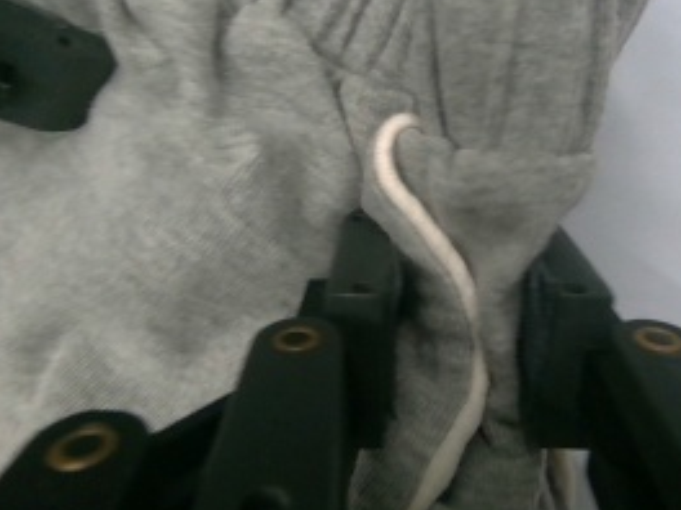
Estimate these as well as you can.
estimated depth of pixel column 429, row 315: 8.3 centimetres
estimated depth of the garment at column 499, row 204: 7.4 centimetres
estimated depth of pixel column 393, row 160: 8.6 centimetres
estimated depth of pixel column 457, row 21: 7.1 centimetres
